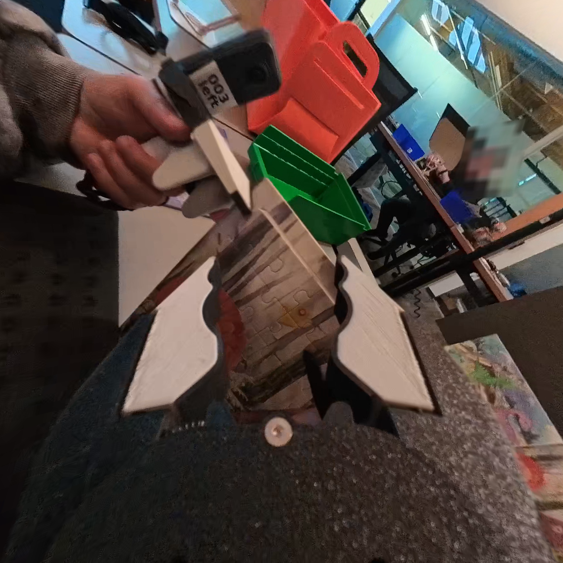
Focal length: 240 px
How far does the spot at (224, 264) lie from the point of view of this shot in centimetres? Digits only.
15.9
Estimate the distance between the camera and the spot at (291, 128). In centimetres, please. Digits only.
62.8
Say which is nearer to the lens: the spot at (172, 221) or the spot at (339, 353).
spot at (339, 353)
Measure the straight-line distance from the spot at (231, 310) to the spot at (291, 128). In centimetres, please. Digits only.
63.7
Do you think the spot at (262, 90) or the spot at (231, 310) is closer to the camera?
spot at (231, 310)
